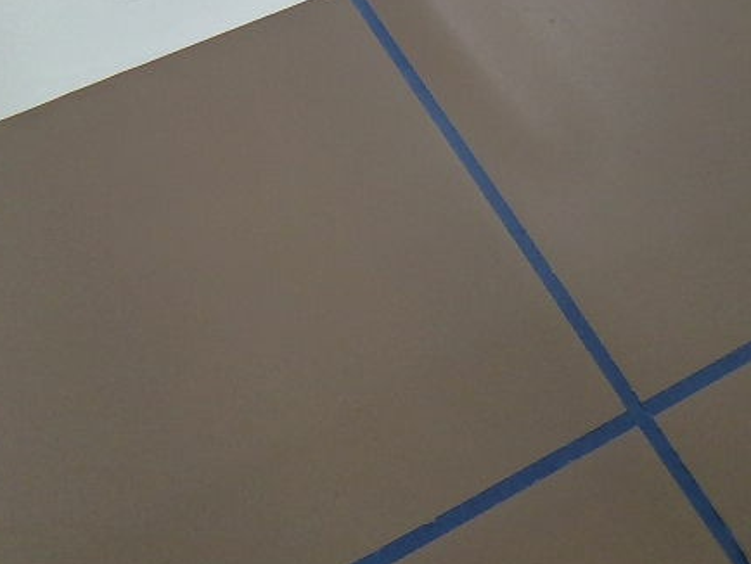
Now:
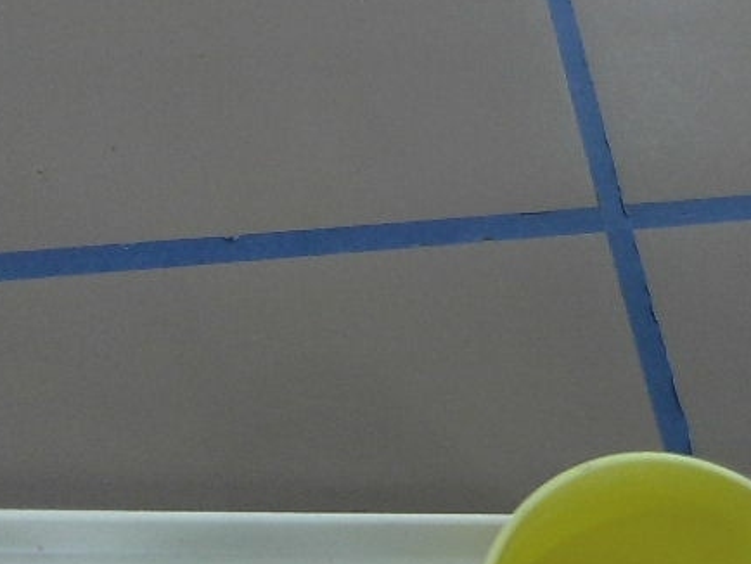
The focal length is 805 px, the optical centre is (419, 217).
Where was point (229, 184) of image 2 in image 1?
[412, 488]
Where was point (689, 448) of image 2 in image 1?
[736, 543]
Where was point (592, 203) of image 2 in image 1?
[622, 409]
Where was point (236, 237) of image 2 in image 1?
[433, 521]
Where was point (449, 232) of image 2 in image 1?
[550, 465]
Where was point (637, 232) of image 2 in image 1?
[656, 417]
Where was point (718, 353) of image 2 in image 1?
[730, 476]
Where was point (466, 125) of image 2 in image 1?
[529, 388]
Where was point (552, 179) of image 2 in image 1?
[593, 403]
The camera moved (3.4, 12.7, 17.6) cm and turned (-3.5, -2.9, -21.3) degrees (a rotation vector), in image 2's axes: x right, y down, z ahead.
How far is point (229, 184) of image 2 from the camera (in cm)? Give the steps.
In image 1: (412, 488)
Lens distortion: small
Corrected for the turn = (412, 488) rotated by (3.5, 2.9, 21.3) degrees = (364, 422)
Shift in y = 422 - 184 = 238 px
Pixels from centre = 422 - 217 = 205 px
Depth = (focal length × move down - pixels from centre × move ahead) / shift = (805 × 12.7 - 205 × 17.6) / 238 = (10223.5 - 3608) / 238 = 6615.5 / 238 = 27.8 cm
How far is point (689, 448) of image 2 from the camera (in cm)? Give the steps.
In image 1: (736, 543)
Lens distortion: small
Corrected for the turn = (736, 543) rotated by (3.5, 2.9, 21.3) degrees = (643, 591)
Shift in y = 591 - 448 = 143 px
Pixels from centre = 591 - 217 = 374 px
Depth = (focal length × move down - pixels from centre × move ahead) / shift = (805 × 12.7 - 374 × 17.6) / 143 = (10223.5 - 6582.4) / 143 = 3641.1 / 143 = 25.5 cm
